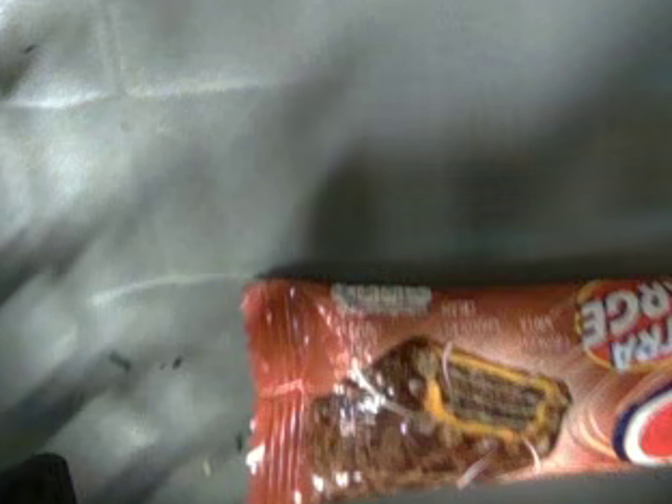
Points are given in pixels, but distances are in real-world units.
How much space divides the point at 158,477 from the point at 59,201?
6.6 centimetres

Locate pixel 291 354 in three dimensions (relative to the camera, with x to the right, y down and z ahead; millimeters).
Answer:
(-8, 20, 137)

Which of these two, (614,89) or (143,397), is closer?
(614,89)

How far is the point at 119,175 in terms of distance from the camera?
0.445ft

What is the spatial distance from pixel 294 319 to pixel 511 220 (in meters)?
0.05

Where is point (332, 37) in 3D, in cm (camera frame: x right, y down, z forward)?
(0.0, -3.8, 12.4)

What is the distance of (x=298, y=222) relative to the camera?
0.14 meters

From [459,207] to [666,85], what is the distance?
0.148ft

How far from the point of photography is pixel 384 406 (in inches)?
5.36

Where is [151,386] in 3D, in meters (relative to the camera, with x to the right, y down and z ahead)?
(-0.039, 0.029, 0.154)

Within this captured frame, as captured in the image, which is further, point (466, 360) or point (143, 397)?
point (143, 397)

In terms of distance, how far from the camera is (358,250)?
140 millimetres

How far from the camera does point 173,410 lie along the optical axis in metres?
0.16

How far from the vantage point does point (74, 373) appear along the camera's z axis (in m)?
0.15

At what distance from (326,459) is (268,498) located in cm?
1.6

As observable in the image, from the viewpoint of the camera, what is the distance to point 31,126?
13.1 centimetres

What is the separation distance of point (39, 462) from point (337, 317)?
0.06 meters

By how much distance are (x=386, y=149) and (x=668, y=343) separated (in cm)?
6.5

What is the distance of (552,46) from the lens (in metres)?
0.12

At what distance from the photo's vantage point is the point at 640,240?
0.14 meters

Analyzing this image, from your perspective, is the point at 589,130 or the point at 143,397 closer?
the point at 589,130
